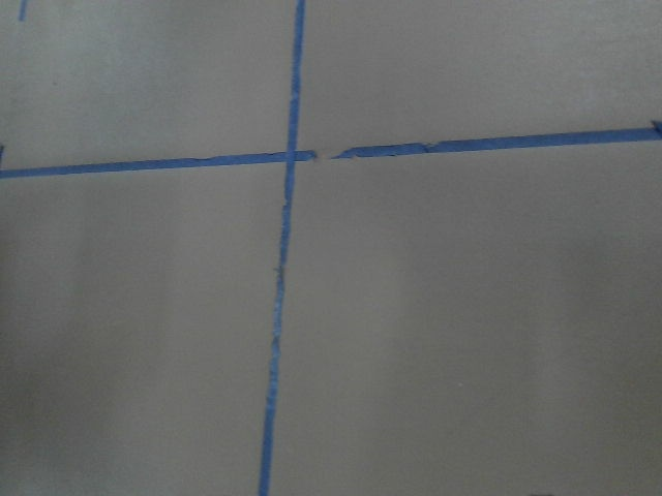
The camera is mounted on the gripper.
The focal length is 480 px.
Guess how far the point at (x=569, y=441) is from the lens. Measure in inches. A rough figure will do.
14 inches
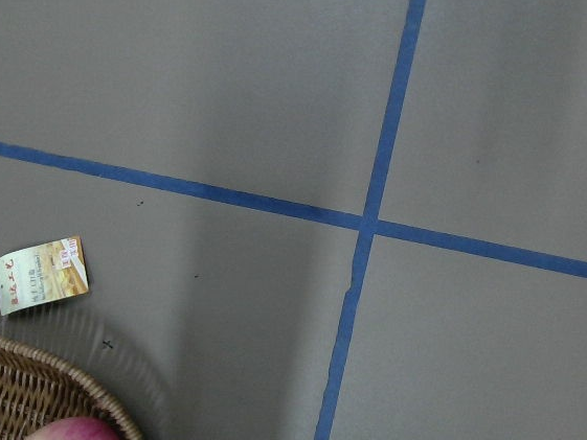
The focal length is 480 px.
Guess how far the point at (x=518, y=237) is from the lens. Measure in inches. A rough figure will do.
12 inches
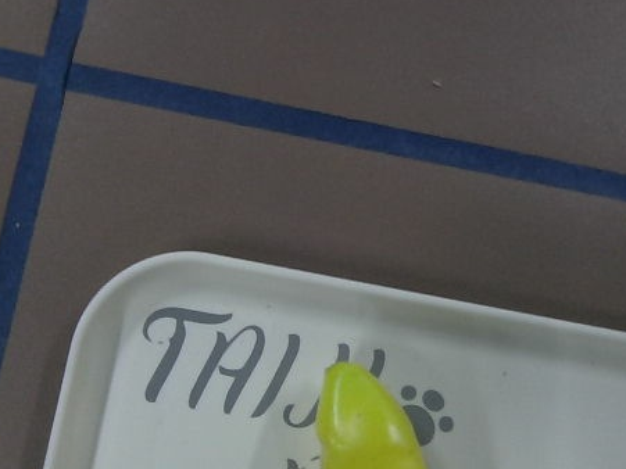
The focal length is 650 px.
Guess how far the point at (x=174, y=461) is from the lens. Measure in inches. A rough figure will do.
8 inches
